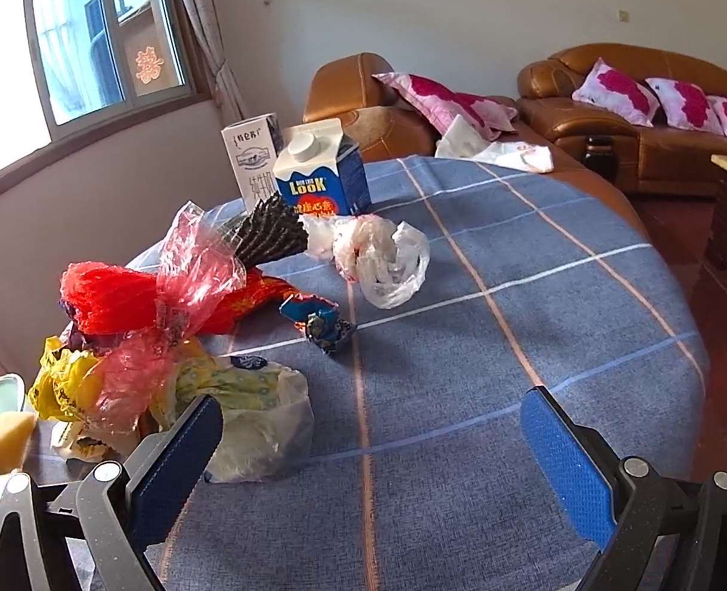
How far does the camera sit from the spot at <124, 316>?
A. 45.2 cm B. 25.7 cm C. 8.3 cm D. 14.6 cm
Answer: D
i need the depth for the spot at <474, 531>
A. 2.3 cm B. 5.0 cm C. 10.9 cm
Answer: C
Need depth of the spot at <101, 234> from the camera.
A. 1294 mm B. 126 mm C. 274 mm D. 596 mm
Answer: A
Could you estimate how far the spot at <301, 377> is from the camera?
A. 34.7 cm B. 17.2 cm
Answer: B
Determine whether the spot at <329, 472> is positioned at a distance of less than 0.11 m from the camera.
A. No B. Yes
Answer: A
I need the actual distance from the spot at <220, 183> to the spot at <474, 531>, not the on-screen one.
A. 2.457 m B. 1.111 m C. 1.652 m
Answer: A
